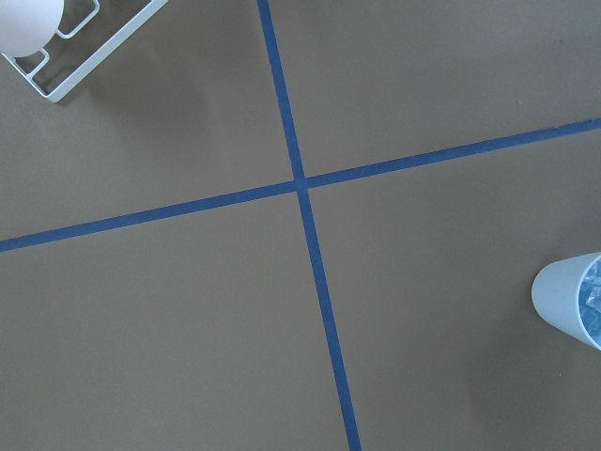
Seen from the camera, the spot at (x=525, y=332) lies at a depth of 0.379 metres.
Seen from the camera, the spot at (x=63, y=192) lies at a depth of 0.391 metres.
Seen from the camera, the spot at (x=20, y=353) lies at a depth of 0.384 metres.
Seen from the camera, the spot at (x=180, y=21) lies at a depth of 0.398 metres.
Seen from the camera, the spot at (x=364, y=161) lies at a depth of 0.389 metres.
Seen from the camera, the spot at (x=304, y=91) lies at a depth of 0.393 metres.
